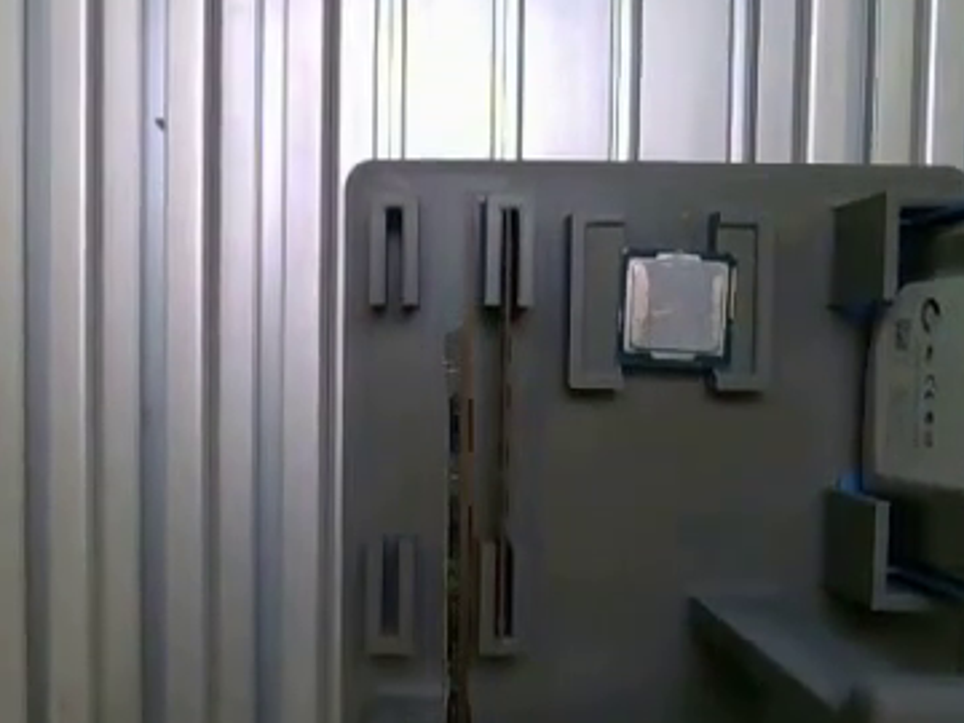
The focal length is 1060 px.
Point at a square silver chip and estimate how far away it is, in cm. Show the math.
Location: (673, 287)
Edges: (674, 360), (679, 253)
Apparent span = √((679 - 674)² + (360 - 253)²) = 107 px
True span ≈ 3.4 cm
Distance = focal length · true span / apparent span = 1060 · 3.4 / 107 = 33.7 cm
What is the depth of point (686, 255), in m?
0.335
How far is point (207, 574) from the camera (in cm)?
36.2
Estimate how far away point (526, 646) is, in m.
0.353
